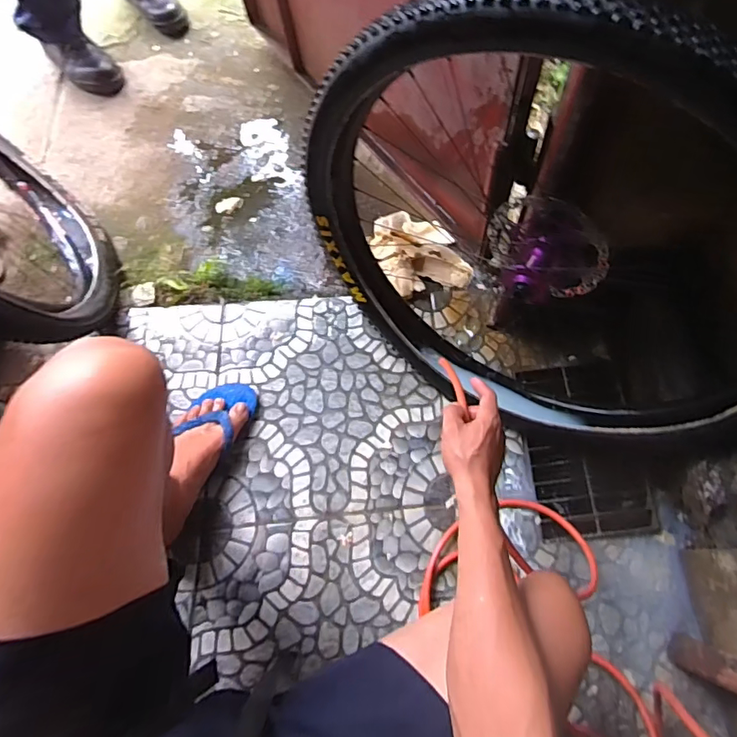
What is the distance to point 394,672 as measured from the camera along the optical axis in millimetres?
565

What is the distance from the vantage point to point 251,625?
842 millimetres

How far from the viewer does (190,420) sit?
908 mm

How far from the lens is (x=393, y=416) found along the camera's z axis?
3.032 ft

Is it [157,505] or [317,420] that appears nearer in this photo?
[157,505]

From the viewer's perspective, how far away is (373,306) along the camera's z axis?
87.2 centimetres

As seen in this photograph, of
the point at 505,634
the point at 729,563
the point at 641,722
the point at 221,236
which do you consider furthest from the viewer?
the point at 221,236

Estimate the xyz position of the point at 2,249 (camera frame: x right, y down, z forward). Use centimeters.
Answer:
(-71.5, -25.5, 110.9)

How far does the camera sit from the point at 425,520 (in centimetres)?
86.8

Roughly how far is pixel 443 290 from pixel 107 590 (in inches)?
28.28

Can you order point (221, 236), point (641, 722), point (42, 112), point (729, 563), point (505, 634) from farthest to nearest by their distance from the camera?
point (42, 112)
point (221, 236)
point (641, 722)
point (729, 563)
point (505, 634)

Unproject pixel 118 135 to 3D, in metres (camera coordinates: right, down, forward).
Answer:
(-0.581, -0.569, 1.231)

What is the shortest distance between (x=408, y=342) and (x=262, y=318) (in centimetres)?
29.7

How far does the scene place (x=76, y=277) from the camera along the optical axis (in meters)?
1.060

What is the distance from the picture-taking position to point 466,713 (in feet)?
1.568

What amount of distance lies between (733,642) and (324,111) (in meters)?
0.895

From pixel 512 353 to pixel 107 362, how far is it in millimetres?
681

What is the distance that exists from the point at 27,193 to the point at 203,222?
13.41 inches

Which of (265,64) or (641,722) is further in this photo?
(265,64)

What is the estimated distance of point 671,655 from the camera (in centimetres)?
76.9

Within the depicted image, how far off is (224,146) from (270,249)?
33.8cm

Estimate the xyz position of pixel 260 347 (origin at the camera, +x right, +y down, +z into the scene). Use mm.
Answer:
(-188, -52, 976)

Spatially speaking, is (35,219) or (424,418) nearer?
(424,418)
